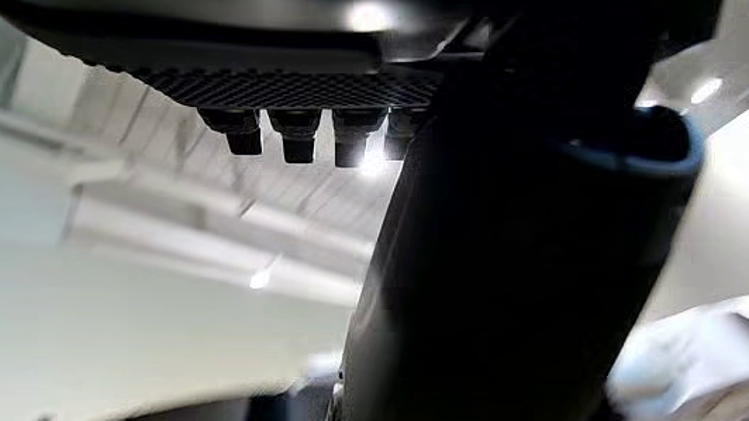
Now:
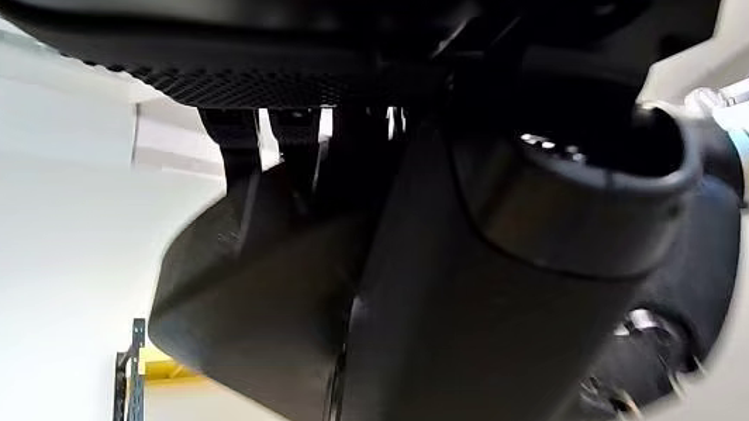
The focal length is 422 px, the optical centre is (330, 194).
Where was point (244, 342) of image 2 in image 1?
out of view
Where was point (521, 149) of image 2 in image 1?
on the gripper
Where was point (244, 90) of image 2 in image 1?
on the gripper
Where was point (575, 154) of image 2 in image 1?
on the gripper
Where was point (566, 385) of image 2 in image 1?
on the gripper
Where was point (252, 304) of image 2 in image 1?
out of view
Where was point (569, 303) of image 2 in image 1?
on the gripper
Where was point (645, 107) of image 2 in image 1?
on the gripper
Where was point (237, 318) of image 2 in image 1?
out of view
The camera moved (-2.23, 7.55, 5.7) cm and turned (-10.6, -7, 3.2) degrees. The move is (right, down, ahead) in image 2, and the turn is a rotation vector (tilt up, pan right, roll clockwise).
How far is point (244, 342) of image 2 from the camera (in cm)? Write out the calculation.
Same point in image 1: out of view, so can't triangulate
Depth by eye ~ 12.0 cm
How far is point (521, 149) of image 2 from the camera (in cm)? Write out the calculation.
Same point in image 1: it moves with the camera, so can't triangulate
Depth by eye ~ 5.8 cm
